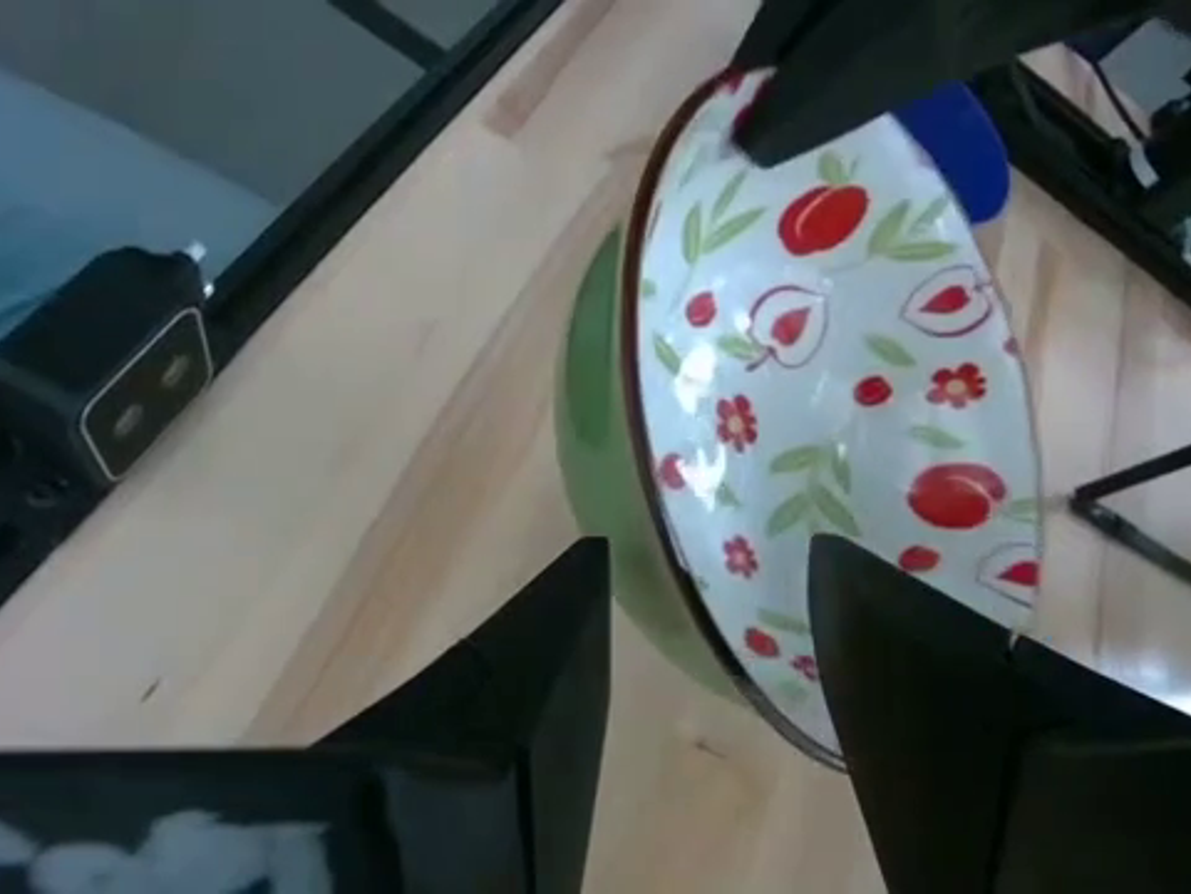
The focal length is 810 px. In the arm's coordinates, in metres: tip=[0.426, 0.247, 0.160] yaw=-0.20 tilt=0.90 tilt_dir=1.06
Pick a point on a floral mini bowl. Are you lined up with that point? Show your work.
Floral mini bowl: at (817, 406)
Spot straight below the gripper: (487, 736)
Offset right in the picture: about 0.043 m
Offset up in the picture: about 0.058 m
Picture right, in the arm's axes = (cos(yaw), sin(yaw)) = (cos(-0.20), sin(-0.20)) = (0.980, -0.199)
Picture up, in the arm's axes = (-sin(yaw), cos(yaw)) = (0.199, 0.980)
Move = offset right * picture right + offset up * picture up = 0.043 * (0.980, -0.199) + 0.058 * (0.199, 0.980) = (0.054, 0.048) m
Target = tip + move = (0.426, 0.247) + (0.054, 0.048) = (0.480, 0.295) m
Length of the move = sqrt(0.054^2 + 0.048^2) = 0.072 m
Lined up (within 0.02 m)? 0.072 >= 0.02, so no
